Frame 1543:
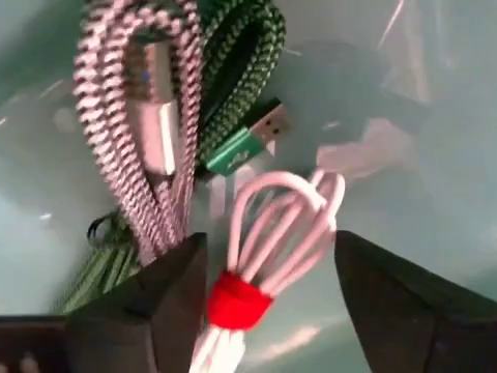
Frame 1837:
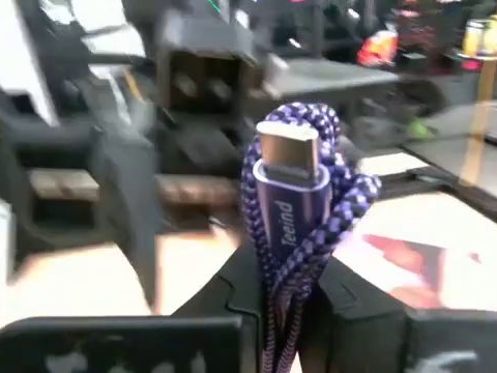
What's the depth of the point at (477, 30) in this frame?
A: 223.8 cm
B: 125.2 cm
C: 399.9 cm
A

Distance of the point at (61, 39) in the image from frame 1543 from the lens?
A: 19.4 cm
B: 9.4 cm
B

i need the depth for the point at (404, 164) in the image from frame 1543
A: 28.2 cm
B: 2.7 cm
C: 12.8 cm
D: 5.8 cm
C

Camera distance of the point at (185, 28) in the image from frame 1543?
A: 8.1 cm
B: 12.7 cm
A

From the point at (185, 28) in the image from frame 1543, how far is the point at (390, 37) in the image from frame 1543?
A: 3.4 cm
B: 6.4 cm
B

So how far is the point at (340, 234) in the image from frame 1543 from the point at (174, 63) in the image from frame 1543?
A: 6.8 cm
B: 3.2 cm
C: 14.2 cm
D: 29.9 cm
A

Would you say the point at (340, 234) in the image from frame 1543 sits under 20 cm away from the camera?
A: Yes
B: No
A

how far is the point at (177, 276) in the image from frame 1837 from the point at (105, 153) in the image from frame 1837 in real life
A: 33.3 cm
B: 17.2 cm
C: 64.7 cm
A

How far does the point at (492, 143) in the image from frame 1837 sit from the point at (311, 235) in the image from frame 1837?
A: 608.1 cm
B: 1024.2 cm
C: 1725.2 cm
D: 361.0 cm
D

